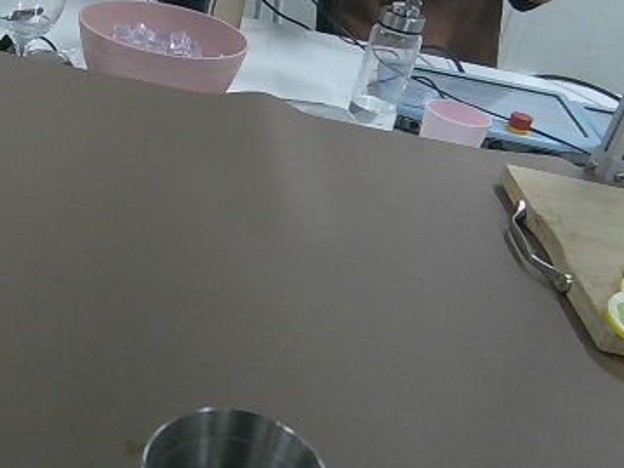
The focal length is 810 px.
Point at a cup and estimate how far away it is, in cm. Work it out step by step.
Location: (452, 120)
Endpoints: (422, 114), (487, 128)
Size in the image = √((487 - 422)² + (128 - 114)²) = 66 px
Actual size ≈ 7.1 cm
Depth = focal length × actual size / size in the image = 810 × 7.1 / 66 = 87.1 cm
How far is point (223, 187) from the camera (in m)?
0.591
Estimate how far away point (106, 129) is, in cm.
63.8
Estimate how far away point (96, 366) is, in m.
0.398
